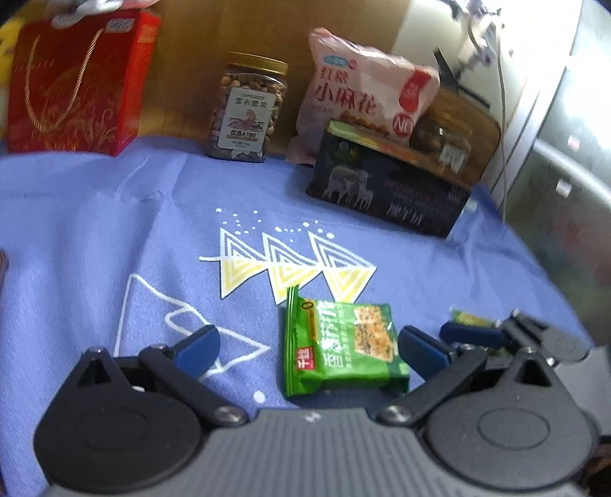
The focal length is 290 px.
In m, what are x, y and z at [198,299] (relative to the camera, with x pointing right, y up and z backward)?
(-0.071, -0.023, -0.166)

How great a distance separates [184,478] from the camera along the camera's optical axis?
0.120ft

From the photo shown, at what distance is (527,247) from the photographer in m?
0.566

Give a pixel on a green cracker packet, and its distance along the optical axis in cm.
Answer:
(340, 346), 15.6 cm

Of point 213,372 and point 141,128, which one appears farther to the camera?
point 141,128

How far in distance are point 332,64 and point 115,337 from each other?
437 mm

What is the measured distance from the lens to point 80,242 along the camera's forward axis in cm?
15.6

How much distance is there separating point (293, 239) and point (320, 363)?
5.23 inches

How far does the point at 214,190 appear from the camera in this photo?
0.898 feet

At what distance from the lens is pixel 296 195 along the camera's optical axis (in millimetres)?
337

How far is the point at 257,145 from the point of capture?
0.381m

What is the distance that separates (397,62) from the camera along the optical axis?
1.219 ft

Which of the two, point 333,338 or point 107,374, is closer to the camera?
point 107,374

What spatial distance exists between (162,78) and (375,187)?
377 millimetres

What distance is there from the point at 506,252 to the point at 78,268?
58.0 cm

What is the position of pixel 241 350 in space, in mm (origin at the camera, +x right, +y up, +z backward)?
(-40, -49, -151)

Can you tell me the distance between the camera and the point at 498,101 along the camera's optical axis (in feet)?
1.698

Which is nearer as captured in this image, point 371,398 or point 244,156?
point 371,398
